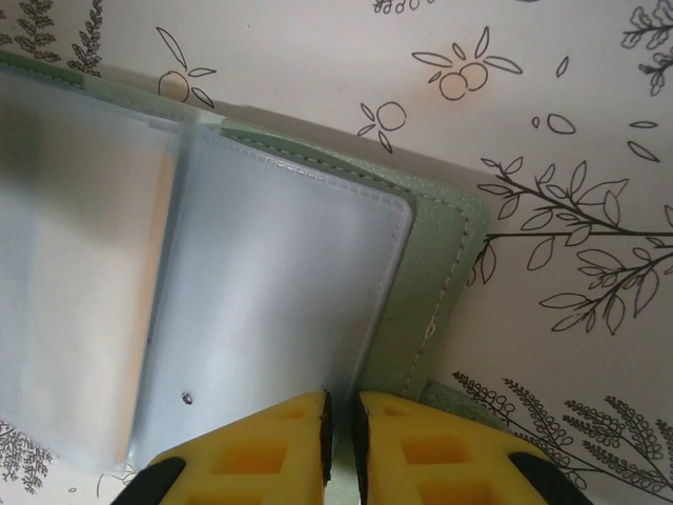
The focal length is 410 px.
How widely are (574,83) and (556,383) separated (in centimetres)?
5.7

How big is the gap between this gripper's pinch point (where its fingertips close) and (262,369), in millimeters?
21

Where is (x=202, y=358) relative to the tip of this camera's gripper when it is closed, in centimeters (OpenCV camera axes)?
(-3.5, -1.0, 0.6)

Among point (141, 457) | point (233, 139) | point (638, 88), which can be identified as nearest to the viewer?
point (638, 88)

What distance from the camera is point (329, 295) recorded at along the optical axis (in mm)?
87

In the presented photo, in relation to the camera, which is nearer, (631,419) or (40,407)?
(631,419)

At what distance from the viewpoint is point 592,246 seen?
0.247ft

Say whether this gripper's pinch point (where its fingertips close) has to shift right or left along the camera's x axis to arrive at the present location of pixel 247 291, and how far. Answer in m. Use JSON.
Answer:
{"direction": "left", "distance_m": 0.022}

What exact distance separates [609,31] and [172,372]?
116 mm

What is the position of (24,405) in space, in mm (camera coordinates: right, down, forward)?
(-94, 46, 121)

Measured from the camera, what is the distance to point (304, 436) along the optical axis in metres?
0.069

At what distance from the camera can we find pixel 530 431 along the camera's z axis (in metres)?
0.086

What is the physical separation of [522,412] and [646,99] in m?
0.063

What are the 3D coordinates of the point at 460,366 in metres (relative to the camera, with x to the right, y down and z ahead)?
(0.026, 0.024, 0.087)

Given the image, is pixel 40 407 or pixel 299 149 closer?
pixel 299 149

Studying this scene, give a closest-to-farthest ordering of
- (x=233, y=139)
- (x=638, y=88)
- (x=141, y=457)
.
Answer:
(x=638, y=88)
(x=233, y=139)
(x=141, y=457)

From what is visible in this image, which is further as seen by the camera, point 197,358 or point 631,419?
point 197,358

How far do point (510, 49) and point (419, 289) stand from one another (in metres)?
0.047

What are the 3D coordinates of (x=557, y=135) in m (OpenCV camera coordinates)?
(0.039, -0.021, 0.073)

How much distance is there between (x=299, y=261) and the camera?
8.8cm

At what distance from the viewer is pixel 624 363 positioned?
7.7cm

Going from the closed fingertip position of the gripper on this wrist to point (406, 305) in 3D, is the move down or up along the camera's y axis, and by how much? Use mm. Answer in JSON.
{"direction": "up", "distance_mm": 25}

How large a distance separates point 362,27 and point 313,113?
1.9cm

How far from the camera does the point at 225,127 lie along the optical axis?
91 mm

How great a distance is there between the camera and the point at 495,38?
7.3 centimetres

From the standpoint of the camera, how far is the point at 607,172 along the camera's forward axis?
7.2 cm
